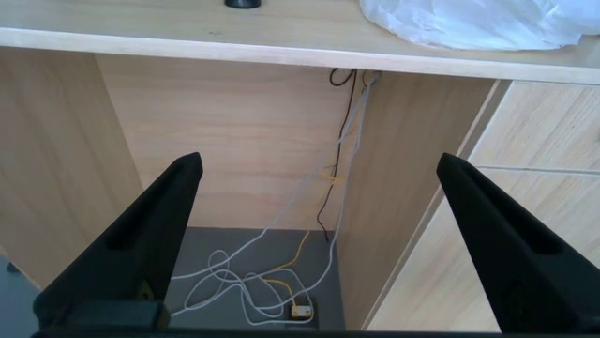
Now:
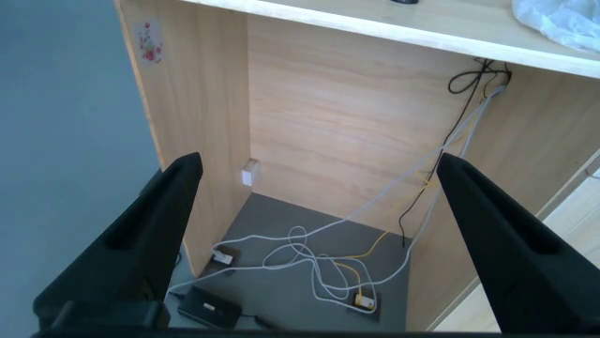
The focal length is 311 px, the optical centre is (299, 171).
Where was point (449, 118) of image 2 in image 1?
[339, 111]
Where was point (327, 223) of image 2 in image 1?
[249, 239]
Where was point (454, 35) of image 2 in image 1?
[293, 47]
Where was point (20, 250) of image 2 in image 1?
out of view
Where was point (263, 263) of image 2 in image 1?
[186, 304]
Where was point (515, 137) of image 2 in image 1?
[398, 125]
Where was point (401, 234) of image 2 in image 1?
[323, 229]
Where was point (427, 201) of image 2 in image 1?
[338, 193]
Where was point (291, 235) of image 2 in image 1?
[211, 264]
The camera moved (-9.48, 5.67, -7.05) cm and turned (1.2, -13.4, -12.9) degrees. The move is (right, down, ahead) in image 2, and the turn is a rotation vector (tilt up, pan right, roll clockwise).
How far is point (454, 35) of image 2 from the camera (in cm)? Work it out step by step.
Same point in image 1: (293, 47)
Lens distortion: small
Corrected for the turn = (293, 47) rotated by (-1.2, 13.4, 12.9) degrees = (394, 61)
Disparity in x = 394 - 454 = -60 px
Pixels from centre = 394 - 299 = 95 px
Depth = (focal length × move right - pixels from centre × move ahead) / disparity = (311 × (-9.48) - 95 × (-7.05)) / (-60) = (-2948.28 - (-669.75)) / (-60) = -2278.53 / (-60) = 38.0 cm
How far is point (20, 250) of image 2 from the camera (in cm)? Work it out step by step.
Same point in image 1: out of view, so can't triangulate
Depth by eye ≈ 122.1 cm
